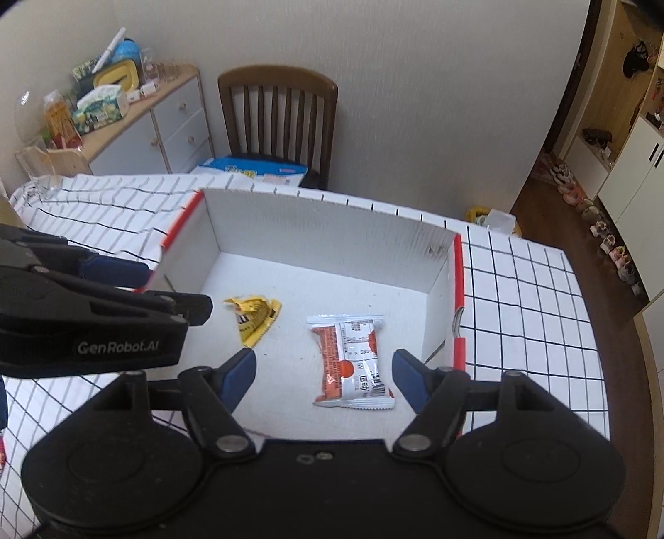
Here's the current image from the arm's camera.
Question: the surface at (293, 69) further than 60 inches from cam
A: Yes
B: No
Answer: B

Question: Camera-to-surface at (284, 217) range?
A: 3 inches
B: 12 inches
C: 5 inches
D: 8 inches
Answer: B

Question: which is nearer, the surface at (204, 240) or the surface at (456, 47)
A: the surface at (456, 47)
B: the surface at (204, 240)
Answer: B

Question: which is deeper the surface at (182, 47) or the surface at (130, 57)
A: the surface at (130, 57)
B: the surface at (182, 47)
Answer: B

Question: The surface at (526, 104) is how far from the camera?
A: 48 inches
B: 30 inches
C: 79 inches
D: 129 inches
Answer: B

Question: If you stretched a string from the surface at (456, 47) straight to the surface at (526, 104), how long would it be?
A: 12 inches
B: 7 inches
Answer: A

